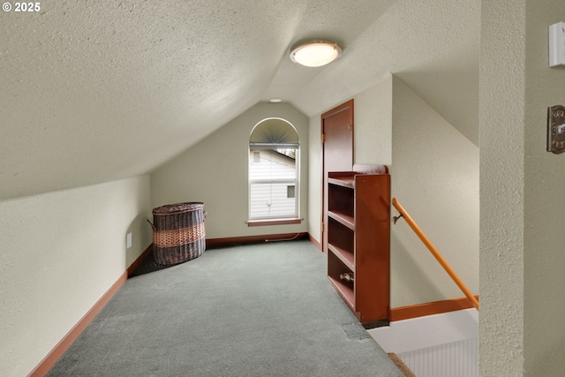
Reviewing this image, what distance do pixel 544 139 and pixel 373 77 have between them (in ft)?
4.62

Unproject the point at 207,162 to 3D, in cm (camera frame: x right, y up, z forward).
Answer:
(-100, 34, 335)

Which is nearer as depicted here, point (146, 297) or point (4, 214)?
point (4, 214)

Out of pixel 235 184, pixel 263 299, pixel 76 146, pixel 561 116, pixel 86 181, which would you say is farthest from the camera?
pixel 235 184

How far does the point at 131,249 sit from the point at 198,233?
68 centimetres

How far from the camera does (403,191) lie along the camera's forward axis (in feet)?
5.79

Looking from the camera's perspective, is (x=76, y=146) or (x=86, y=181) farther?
(x=86, y=181)

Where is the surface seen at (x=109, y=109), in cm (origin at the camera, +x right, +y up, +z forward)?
(-63, 29, 92)

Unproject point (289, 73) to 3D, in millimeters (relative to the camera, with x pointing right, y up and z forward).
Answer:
(61, 1049, 2307)

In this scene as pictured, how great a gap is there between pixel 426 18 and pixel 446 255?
1.58m

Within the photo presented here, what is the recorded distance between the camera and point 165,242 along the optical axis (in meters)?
2.69

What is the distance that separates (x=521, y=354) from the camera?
0.64 m

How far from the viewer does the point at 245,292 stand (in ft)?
7.03

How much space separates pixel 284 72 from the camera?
228cm

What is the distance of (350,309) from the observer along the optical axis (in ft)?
6.14

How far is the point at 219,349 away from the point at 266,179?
94.2 inches

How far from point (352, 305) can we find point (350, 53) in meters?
1.79

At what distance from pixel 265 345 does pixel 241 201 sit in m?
2.16

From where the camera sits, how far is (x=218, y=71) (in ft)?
4.30

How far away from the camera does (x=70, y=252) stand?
60.0 inches

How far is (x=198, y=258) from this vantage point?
2.93 meters

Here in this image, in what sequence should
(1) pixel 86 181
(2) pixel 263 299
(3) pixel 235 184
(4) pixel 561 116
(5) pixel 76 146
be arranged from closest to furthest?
(4) pixel 561 116, (5) pixel 76 146, (1) pixel 86 181, (2) pixel 263 299, (3) pixel 235 184
